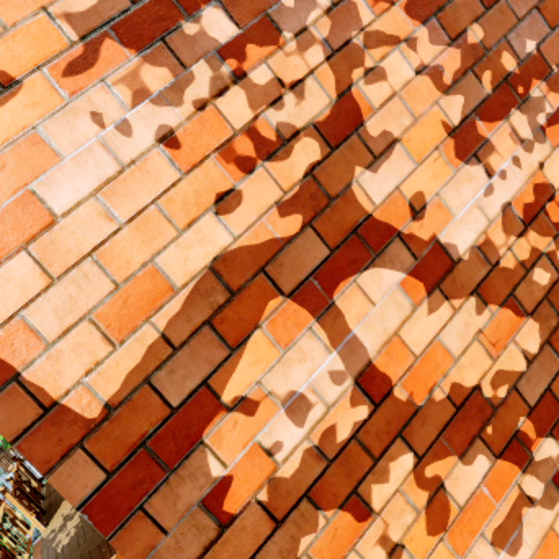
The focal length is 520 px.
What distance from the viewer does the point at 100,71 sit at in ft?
5.07

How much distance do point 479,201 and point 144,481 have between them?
1.60 m

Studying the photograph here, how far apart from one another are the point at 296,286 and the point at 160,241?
0.47 metres

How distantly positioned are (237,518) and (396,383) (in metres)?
0.71

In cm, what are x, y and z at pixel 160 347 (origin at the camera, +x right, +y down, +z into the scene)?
(-36, 20, 151)

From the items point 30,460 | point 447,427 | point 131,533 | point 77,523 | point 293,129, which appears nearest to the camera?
point 30,460

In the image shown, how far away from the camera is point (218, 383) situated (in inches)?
62.0

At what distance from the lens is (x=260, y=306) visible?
5.48 feet

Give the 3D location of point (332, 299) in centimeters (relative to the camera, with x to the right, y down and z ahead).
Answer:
(17, 7, 179)

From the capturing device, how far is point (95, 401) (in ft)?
4.63

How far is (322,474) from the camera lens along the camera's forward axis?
1688mm

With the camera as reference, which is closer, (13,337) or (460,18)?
(13,337)

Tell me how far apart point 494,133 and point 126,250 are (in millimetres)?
1552

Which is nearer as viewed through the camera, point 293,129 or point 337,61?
point 293,129

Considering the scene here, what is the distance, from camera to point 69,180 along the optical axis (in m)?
1.46

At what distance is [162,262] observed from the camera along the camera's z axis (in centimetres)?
155

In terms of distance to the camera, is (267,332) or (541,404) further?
(541,404)

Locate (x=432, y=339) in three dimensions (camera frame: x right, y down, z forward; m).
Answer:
(0.54, 0.22, 1.95)

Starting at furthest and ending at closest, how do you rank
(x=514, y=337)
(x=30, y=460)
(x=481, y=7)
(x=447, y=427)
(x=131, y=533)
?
(x=481, y=7), (x=514, y=337), (x=447, y=427), (x=131, y=533), (x=30, y=460)

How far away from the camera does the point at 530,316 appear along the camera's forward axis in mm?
2170

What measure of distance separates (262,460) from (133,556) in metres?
0.46

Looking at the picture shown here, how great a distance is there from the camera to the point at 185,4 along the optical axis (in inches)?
66.8

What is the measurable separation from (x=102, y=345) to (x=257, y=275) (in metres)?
0.53
